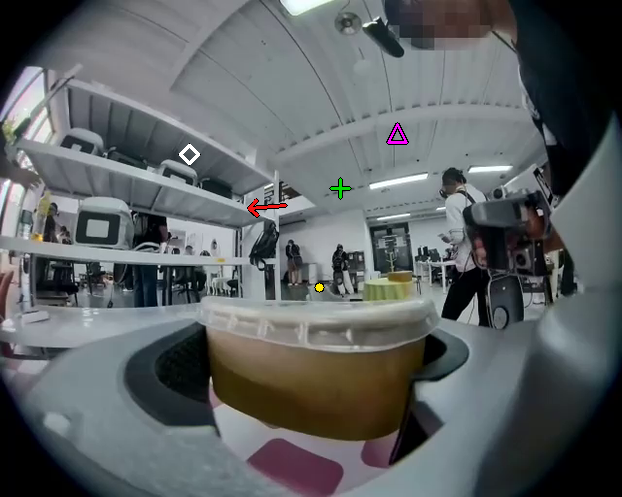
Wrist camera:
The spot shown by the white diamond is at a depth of eighty-four centimetres.
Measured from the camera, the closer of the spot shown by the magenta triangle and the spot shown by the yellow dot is the spot shown by the yellow dot.
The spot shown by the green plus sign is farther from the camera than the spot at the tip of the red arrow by two hundred forty-nine centimetres.
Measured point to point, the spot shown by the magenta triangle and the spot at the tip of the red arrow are two hundred forty-three centimetres apart.
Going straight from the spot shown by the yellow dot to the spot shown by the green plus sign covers three hundred fourteen centimetres.
